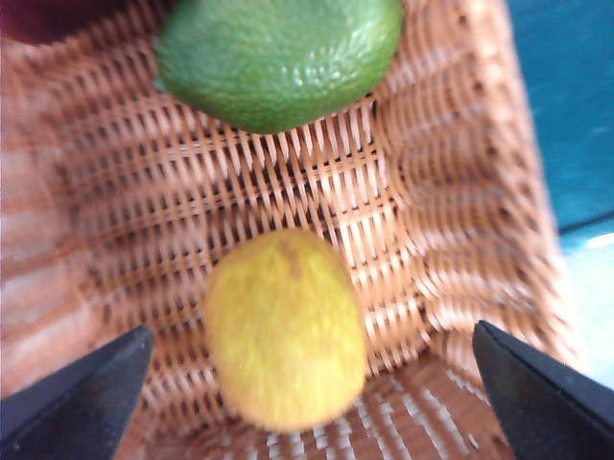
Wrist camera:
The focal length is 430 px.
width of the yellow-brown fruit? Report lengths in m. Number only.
0.055
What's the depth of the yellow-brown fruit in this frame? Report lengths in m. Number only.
0.143
